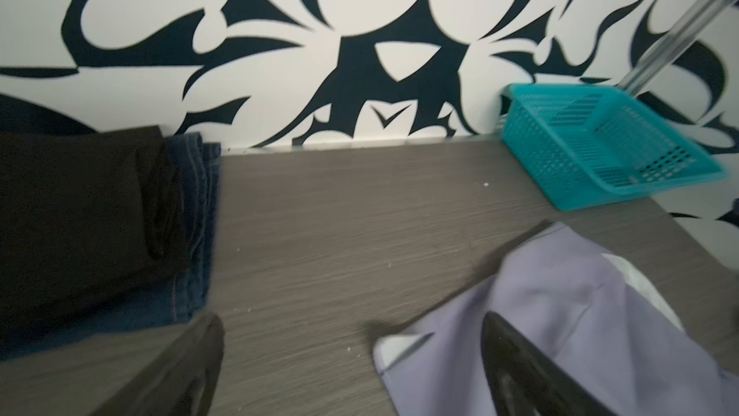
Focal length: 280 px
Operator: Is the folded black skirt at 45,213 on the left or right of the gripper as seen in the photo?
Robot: left
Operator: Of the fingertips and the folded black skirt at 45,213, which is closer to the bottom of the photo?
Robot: the fingertips
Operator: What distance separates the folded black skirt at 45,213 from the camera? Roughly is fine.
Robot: 248 mm
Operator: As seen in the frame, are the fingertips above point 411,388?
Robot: yes
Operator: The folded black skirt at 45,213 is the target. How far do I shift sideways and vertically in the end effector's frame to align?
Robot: 265 mm to the left, then 54 mm down
